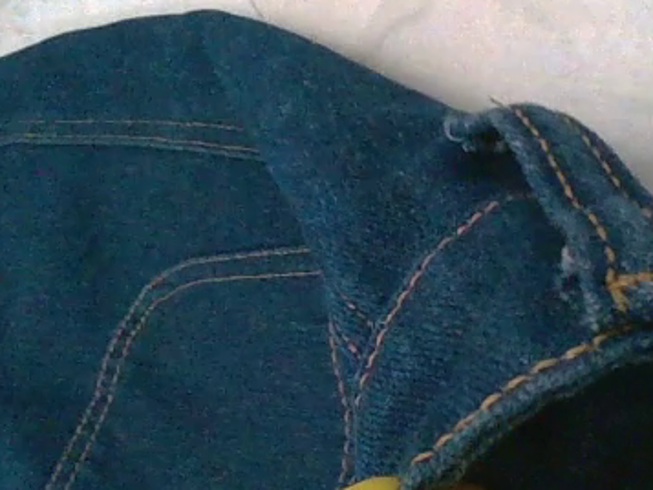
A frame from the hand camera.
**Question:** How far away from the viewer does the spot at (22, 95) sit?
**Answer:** 305 mm

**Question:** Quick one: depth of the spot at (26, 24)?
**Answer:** 359 mm

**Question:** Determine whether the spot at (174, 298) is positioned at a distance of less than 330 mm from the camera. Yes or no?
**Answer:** yes

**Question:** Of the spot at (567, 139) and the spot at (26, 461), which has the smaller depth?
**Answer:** the spot at (567, 139)

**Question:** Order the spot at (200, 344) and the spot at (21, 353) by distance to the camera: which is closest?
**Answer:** the spot at (200, 344)

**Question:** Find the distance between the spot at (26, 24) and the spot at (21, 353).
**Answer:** 165 mm

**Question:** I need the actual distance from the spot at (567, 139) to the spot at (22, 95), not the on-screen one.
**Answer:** 261 mm

